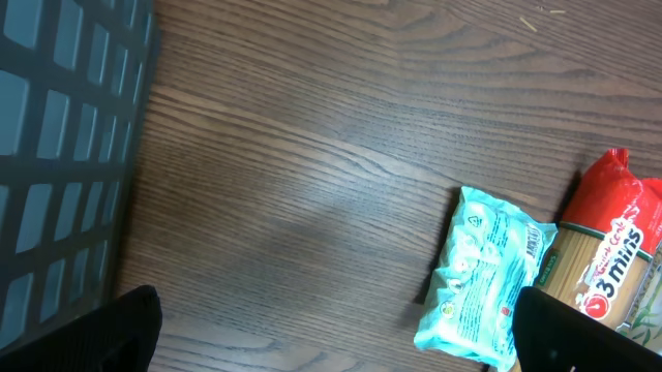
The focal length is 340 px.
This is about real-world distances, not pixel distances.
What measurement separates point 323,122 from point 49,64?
0.557 ft

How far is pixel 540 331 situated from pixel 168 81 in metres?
0.270

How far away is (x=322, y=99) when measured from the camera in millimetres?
262

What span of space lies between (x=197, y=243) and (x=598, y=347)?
0.807ft

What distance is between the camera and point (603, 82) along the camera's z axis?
284mm

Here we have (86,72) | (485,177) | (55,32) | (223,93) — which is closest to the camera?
(55,32)

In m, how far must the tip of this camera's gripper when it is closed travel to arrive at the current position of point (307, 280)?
0.173

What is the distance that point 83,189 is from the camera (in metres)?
0.166

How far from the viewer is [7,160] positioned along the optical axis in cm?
11.2

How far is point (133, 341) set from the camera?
0.082 meters

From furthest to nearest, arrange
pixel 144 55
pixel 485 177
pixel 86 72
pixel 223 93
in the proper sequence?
pixel 485 177 → pixel 223 93 → pixel 144 55 → pixel 86 72

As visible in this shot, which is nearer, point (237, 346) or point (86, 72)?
point (86, 72)

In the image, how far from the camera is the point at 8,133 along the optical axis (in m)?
0.110

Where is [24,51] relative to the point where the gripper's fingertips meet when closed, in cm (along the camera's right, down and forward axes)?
(-10.2, -7.9, 1.5)

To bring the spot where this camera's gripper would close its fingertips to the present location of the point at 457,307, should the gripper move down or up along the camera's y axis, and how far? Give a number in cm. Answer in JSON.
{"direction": "down", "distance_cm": 5.4}

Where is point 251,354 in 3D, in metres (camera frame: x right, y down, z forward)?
(-0.063, 0.131, 0.260)

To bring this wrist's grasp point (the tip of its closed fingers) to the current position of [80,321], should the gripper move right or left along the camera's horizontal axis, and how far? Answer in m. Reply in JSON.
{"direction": "left", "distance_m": 0.053}

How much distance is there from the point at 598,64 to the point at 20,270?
0.404m

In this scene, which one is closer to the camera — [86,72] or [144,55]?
[86,72]

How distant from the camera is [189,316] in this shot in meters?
0.255

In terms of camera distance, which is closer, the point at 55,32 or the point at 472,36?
the point at 55,32

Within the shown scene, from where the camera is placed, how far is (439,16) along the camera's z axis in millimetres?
270

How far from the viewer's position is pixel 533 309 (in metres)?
0.083

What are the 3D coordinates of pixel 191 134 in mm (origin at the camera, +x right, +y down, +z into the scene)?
(-107, -40, 253)

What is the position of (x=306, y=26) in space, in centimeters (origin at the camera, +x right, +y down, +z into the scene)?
(-2.0, -12.5, 26.0)

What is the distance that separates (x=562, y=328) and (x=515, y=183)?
0.759 ft

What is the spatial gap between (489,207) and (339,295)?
135mm
